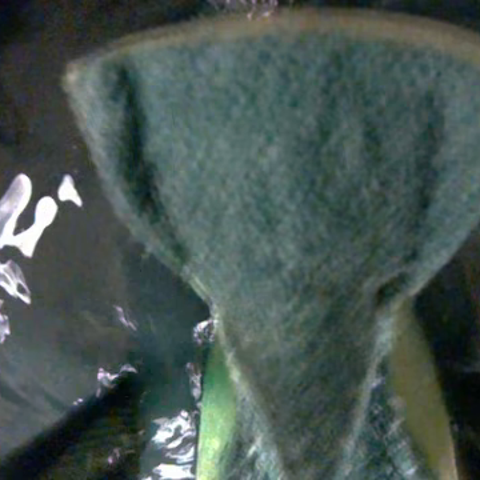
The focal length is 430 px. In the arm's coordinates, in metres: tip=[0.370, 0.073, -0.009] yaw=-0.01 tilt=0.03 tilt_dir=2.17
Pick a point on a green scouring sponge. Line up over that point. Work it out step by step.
Green scouring sponge: pixel (314, 200)
Where the gripper would land: (297, 393)
Error right in the image ≈ 0.003 m
Error up in the image ≈ 0.048 m
Image right, in the arm's axes = (cos(yaw), sin(yaw)) = (cos(-0.01), sin(-0.01)) = (1.000, -0.010)
Image up, in the arm's axes = (-sin(yaw), cos(yaw)) = (0.010, 1.000)
Move = error right × image right + error up × image up = 0.003 × (1.000, -0.010) + 0.048 × (0.010, 1.000) = (0.003, 0.048) m
New position = tip + move = (0.370, 0.073) + (0.003, 0.048) = (0.373, 0.121) m
Distance to move = √(0.003² + 0.048²) = 0.048 m
Lined up to begin with (within 0.02 m)? 0.048 ≥ 0.02, so no
